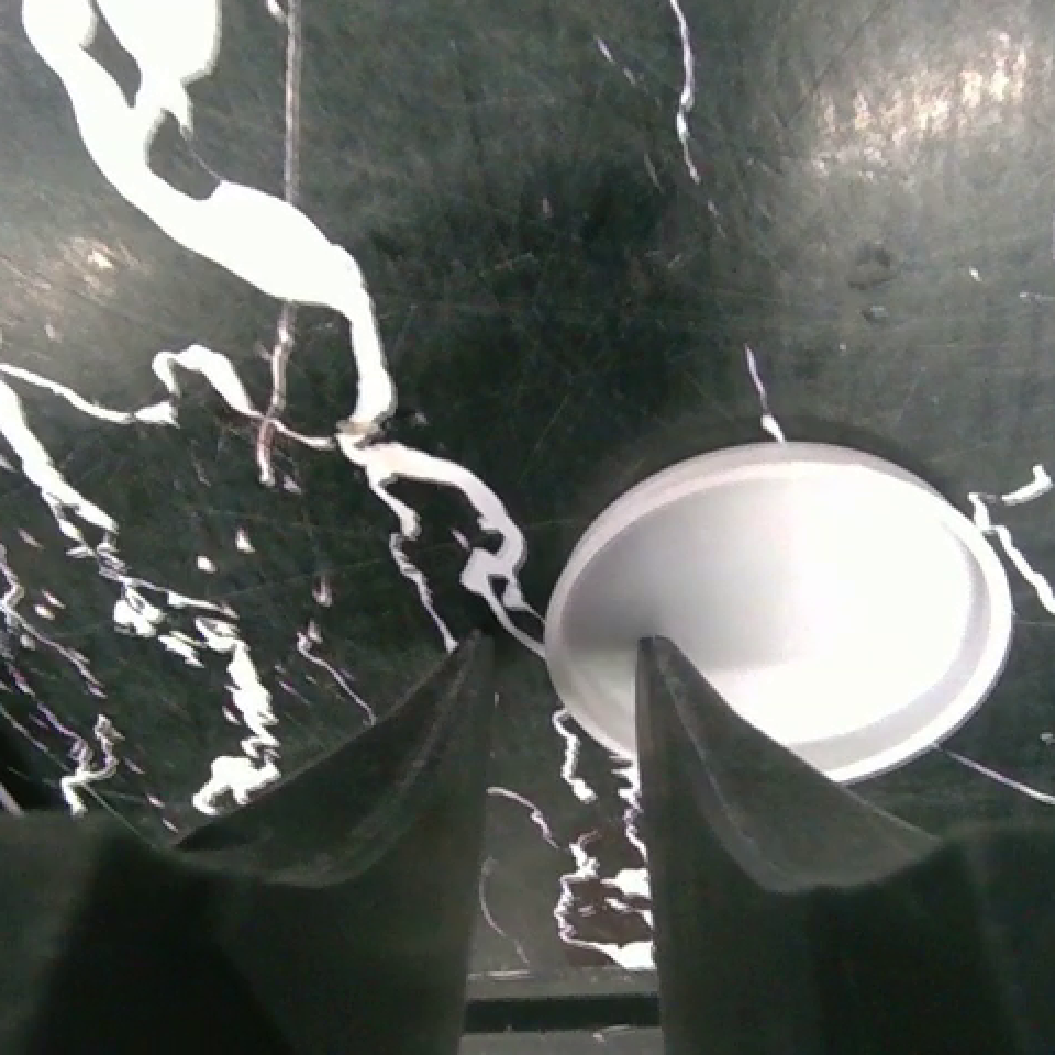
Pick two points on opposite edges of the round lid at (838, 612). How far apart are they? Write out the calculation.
Real size ≈ 6.6 cm
Edge pixels: (559, 581), (1009, 632)
Apparent size = √((1009 - 559)² + (632 - 581)²) = 453 px
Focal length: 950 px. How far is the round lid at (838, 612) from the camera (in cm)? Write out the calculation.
Distance = focal length × real size / apparent size = 950 × 6.6 / 453 = 13.8 cm
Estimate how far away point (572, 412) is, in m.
0.124
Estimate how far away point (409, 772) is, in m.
0.092
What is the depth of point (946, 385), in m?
0.119
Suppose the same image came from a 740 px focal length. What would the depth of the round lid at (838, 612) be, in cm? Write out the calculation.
Distance = focal length × real size / apparent size = 740 × 6.6 / 453 = 10.8 cm
